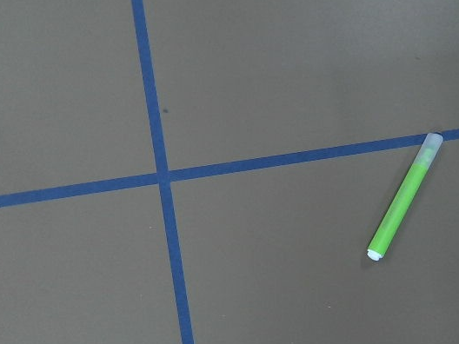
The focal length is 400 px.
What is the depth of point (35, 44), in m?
0.356
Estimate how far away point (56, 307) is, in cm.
34.6
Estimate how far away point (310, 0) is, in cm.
39.2
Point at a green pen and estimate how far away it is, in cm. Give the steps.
Location: (402, 201)
Endpoints: (372, 258), (437, 134)
Size in the image = √((437 − 372)² + (258 − 134)²) = 140 px
True size ≈ 13.7 cm
Distance from the camera = focal length × true size ÷ size in the image = 400 × 13.7 ÷ 140 = 39.1 cm
